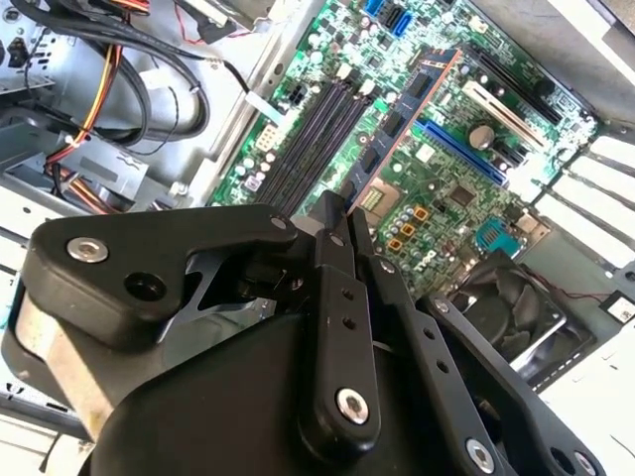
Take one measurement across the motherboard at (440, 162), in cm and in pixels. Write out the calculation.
Actual size: about 24.3 cm
Edges: (285, 72), (526, 212)
Size in pixels = sqrt((526 - 285)^2 + (212 - 72)^2) = 279 px
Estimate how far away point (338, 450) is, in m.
0.058
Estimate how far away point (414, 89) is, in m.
0.157
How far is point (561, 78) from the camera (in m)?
0.305
